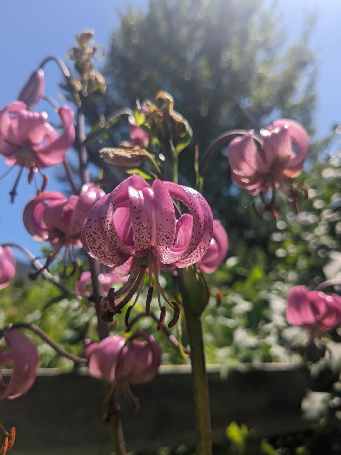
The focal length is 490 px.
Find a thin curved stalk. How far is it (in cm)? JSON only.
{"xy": [48, 341], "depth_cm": 19.6}
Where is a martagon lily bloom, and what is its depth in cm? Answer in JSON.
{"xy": [147, 233], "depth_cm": 14.7}
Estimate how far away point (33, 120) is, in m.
0.216
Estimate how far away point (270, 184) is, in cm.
21.8
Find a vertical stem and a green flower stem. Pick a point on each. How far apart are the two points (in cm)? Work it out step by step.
Vertical stem: pixel (85, 180), depth ≈ 22.2 cm
Green flower stem: pixel (198, 380), depth ≈ 16.4 cm
Offset in the image plane ≈ 8.8 cm
Depth offset = 22.2 - 16.4 = 5.8 cm
Distance = √(offset in the image plane² + depth offset²) = √(8.8² + 5.8²) = 10.5 cm
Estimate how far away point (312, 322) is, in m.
0.287
